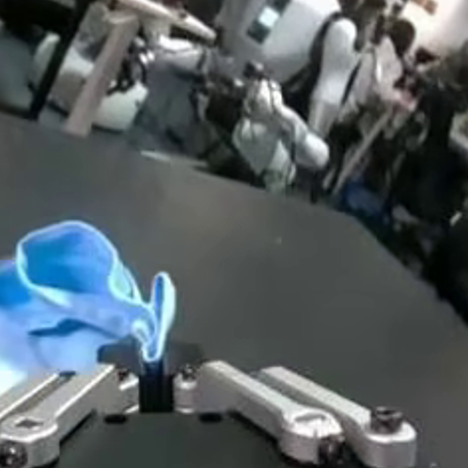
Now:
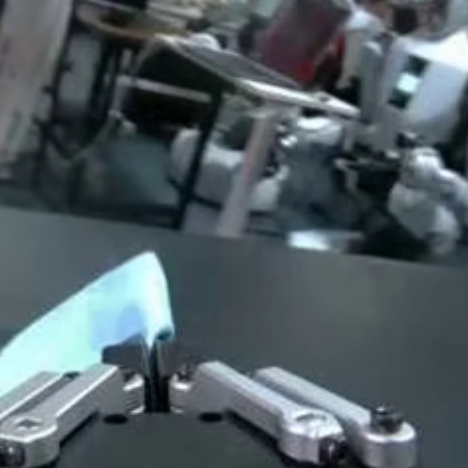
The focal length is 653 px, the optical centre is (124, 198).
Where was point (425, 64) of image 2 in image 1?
[287, 1]
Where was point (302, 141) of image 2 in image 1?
[159, 60]
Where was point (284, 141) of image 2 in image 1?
[142, 57]
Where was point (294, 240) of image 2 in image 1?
[137, 160]
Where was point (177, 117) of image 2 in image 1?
[48, 23]
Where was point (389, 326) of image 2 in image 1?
[160, 221]
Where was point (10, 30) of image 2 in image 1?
out of view
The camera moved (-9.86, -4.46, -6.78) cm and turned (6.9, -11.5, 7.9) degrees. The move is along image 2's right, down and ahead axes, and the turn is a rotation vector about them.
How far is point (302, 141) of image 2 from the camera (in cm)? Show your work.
Same point in image 1: (159, 60)
Lens distortion: small
Without the rotation = (159, 60) rotated by (-6.9, 11.5, -7.9) degrees = (277, 125)
Shift in x = 277 - 302 = -25 px
Pixels from centre = 277 - 124 = 153 px
Depth = (focal length * move right - pixels from centre * move ahead) / shift = (653 * (-9.86) - 153 * (-6.78)) / (-25) = (-6438.58 - (-1037.34)) / (-25) = -5401.24 / (-25) = 216.0 cm
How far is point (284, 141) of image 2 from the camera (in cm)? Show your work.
Same point in image 1: (142, 57)
Lens distortion: small
Without the rotation = (142, 57) rotated by (-6.9, 11.5, -7.9) degrees = (259, 125)
Shift in x = 259 - 284 = -25 px
Pixels from centre = 259 - 124 = 135 px
Depth = (focal length * move right - pixels from centre * move ahead) / shift = (653 * (-9.86) - 135 * (-6.78)) / (-25) = (-6438.58 - (-915.3)) / (-25) = -5523.28 / (-25) = 220.9 cm
